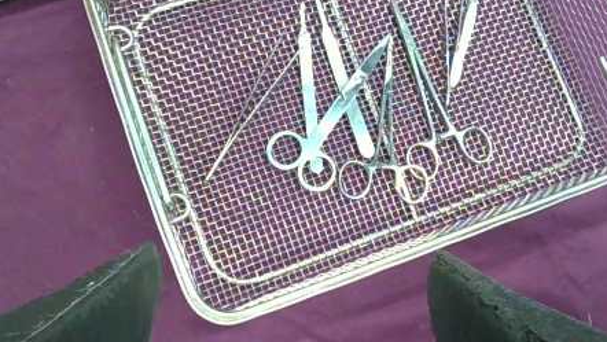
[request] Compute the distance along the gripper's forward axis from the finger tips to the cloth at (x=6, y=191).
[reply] approx. 14.7 centimetres
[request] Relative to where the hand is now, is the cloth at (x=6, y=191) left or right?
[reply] left
